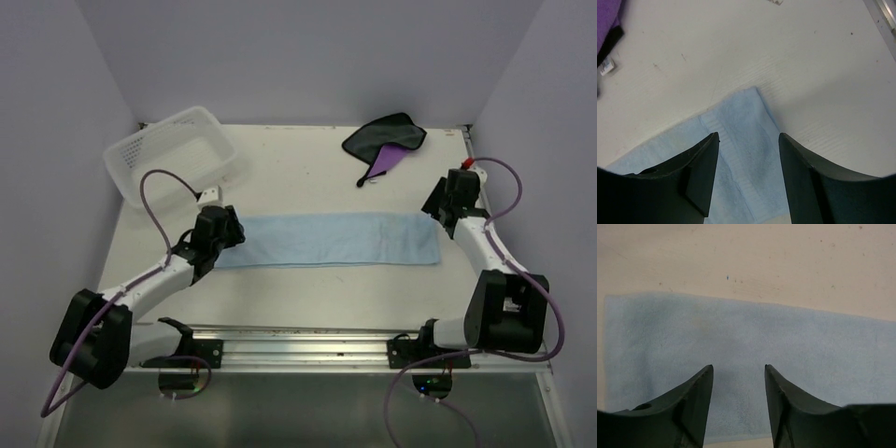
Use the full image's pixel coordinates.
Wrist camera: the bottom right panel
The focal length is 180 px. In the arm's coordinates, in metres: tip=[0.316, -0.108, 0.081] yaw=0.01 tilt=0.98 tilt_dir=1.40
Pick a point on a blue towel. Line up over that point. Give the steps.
Blue towel: at (784, 345)
Spot straight below the gripper: (726, 364)
Offset right in the image ≈ 0.074 m
Offset up in the image ≈ 0.024 m
Image right, in the arm's axes = (cos(yaw), sin(yaw)) = (cos(0.01), sin(0.01)) = (1.000, 0.010)
Image up, in the arm's axes = (-sin(yaw), cos(yaw)) = (-0.010, 1.000)
Move = offset right · image right + offset up · image up = 0.074 · (1.000, 0.010) + 0.024 · (-0.010, 1.000) = (0.074, 0.025) m
Goal = tip + move = (0.316, -0.108) + (0.074, 0.025) = (0.390, -0.083) m
Distance to move = √(0.074² + 0.025²) = 0.078 m
Lined up before the move (within 0.02 m)? 0.078 ≥ 0.02, so no
